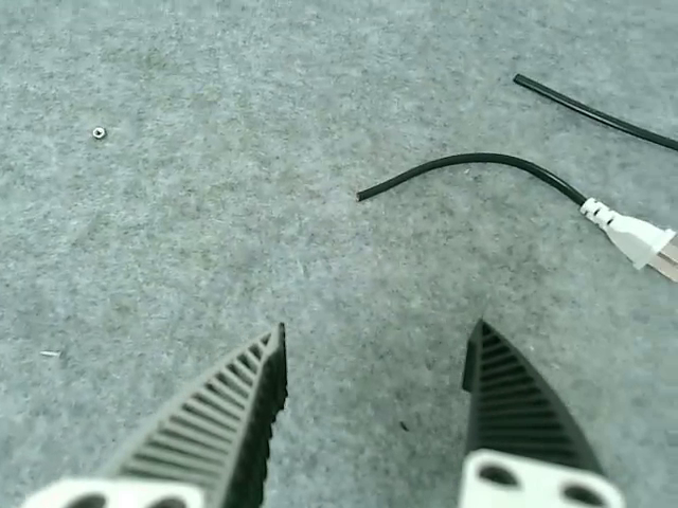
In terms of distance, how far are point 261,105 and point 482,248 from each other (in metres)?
0.113

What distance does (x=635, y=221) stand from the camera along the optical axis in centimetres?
19.8

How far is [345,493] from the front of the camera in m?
0.169

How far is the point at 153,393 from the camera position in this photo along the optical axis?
0.174 m

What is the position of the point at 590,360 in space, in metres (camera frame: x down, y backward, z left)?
(0.040, -0.184, -0.097)

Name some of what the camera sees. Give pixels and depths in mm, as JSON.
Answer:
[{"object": "tiny screw", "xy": [99, 131], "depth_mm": 205}]

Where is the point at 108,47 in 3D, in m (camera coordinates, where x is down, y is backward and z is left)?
(-0.094, -0.217, 0.103)

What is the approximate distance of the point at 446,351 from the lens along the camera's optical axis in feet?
0.603

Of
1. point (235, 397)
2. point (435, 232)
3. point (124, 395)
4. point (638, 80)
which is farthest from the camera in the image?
point (638, 80)

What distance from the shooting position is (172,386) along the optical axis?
0.175 meters

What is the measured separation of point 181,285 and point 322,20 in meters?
0.138

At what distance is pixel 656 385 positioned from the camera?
0.182 meters

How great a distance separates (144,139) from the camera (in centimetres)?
20.5

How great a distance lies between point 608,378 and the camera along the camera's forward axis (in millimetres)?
183

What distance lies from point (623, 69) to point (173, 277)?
0.221 metres

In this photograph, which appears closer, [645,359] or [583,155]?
[645,359]

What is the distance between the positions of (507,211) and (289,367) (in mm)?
110

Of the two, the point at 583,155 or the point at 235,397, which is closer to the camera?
the point at 235,397
